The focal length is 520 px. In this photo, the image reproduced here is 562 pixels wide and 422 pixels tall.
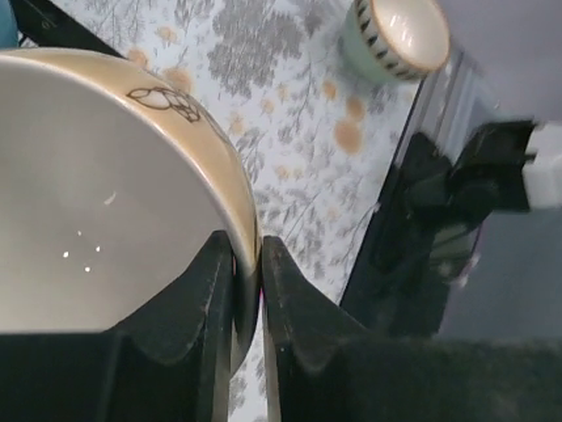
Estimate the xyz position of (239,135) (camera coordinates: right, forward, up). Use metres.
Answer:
(-0.039, 0.471, 0.070)

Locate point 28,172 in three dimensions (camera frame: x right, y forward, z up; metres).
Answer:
(-0.081, 0.160, 0.012)

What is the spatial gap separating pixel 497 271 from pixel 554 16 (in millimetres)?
330

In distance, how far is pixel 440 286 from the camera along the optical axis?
0.586 m

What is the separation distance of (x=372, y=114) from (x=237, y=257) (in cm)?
50.1

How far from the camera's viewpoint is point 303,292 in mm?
100

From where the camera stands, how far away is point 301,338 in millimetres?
77

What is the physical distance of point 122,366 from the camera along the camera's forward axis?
39 mm

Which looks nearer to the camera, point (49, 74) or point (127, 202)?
point (49, 74)

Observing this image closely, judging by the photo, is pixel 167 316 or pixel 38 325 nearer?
pixel 167 316

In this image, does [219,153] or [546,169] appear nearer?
[219,153]

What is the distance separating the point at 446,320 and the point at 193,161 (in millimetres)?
524

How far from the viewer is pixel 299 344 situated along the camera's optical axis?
74 millimetres

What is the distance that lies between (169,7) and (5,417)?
19.01 inches

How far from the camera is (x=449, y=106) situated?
0.696 m

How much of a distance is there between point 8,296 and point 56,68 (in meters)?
0.094

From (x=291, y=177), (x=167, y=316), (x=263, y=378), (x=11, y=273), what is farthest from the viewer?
(x=291, y=177)

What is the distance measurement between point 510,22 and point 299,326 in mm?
720

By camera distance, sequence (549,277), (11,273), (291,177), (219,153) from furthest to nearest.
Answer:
(549,277)
(291,177)
(11,273)
(219,153)

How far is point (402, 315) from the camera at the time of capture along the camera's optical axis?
1.769ft

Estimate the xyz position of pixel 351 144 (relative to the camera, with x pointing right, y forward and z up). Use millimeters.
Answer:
(76, 560, 72)

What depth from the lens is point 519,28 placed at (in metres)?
0.681

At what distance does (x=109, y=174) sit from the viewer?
17.0 centimetres
